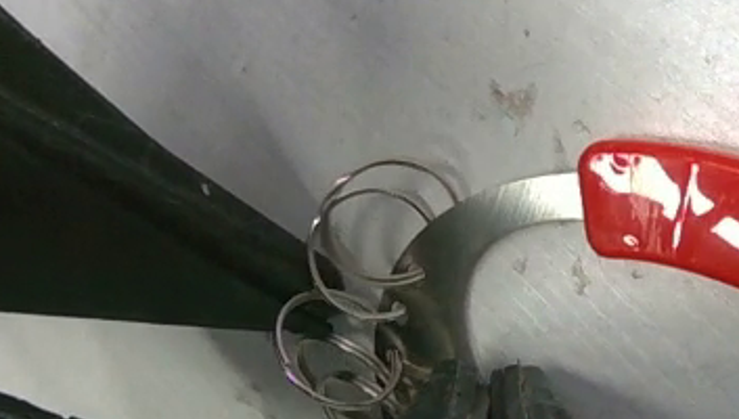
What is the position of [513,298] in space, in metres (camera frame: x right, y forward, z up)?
(0.024, 0.147, -0.015)

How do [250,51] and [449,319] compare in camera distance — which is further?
[250,51]

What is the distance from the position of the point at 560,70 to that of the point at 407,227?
0.041m

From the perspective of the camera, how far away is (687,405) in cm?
12.9

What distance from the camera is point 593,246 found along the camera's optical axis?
0.442 feet

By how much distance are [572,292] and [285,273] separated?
0.049 m

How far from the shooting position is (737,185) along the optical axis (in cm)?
11.8

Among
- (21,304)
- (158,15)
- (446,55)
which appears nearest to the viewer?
(446,55)

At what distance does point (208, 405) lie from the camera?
0.669ft

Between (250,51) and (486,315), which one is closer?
(486,315)

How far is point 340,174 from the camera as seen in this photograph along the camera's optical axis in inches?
6.66

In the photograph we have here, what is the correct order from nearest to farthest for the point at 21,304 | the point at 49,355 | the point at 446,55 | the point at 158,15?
the point at 446,55, the point at 21,304, the point at 158,15, the point at 49,355

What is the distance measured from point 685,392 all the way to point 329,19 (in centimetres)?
8.9

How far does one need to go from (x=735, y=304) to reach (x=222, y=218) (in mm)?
82

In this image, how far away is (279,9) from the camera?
174 mm

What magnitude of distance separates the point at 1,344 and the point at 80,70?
0.087 metres

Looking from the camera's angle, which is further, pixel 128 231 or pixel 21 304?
pixel 21 304

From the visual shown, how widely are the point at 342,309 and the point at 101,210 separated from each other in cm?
4.3

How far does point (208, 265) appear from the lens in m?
0.155

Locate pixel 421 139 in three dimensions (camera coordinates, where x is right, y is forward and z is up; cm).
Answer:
(0.9, 15.6, 1.2)

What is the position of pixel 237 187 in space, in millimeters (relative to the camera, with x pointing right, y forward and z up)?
(-25, 188, 4)

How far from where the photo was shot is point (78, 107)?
0.147 meters

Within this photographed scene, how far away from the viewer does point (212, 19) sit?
7.34 inches
